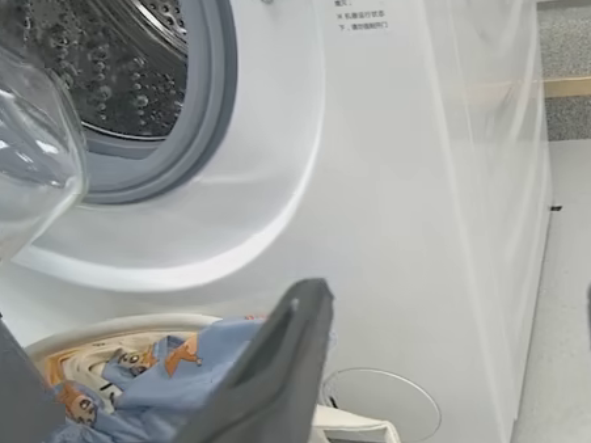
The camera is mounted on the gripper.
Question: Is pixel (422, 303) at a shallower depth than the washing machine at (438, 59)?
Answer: No

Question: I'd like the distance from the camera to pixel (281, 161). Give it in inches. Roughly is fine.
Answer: Estimated at 19 inches.

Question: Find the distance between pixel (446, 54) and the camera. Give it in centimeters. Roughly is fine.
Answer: The camera is 39 centimeters from pixel (446, 54).

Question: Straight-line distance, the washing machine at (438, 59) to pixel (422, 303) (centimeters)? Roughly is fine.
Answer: Around 20 centimeters.

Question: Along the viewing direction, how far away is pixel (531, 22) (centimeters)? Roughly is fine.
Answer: I'd say 69 centimeters.

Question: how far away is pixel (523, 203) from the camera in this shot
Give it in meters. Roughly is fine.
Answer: Estimated at 0.65 meters.

